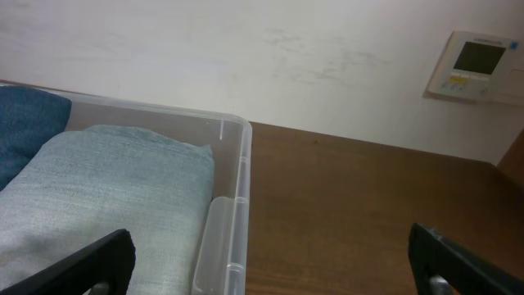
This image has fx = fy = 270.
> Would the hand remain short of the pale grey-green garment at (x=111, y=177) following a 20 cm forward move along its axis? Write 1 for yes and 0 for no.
0
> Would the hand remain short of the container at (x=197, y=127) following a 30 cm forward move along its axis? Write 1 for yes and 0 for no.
0
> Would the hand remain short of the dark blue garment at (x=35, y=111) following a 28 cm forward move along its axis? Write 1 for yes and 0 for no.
0
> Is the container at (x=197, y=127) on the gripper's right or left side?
left
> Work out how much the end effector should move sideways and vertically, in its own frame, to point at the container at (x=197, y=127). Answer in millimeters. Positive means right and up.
(-70, -33)
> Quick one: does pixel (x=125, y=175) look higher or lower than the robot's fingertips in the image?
higher
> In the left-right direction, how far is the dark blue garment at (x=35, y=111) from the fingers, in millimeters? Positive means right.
-205
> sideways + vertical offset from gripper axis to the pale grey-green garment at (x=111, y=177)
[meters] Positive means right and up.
(-0.114, -0.035)
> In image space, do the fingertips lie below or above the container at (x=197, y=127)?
below
